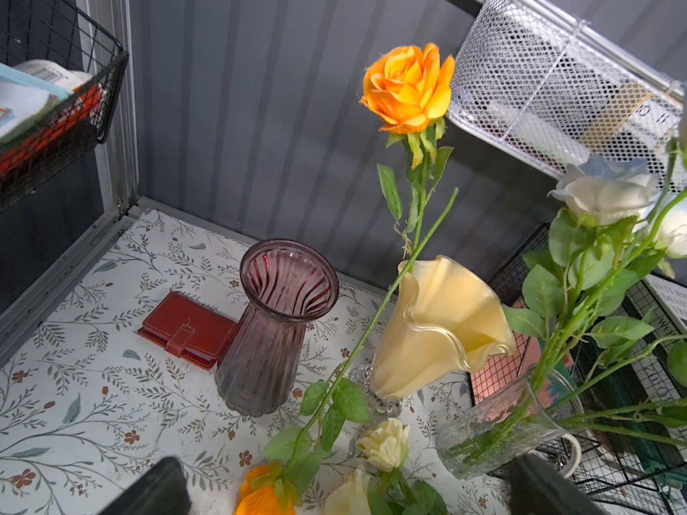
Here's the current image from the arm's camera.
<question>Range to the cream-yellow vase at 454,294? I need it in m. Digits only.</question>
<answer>0.433</answer>
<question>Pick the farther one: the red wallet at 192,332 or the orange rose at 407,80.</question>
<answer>red wallet</answer>
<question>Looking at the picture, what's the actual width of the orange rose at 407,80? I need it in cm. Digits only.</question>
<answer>6.2</answer>
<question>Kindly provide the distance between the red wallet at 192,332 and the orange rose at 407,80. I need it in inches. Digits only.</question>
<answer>15.2</answer>
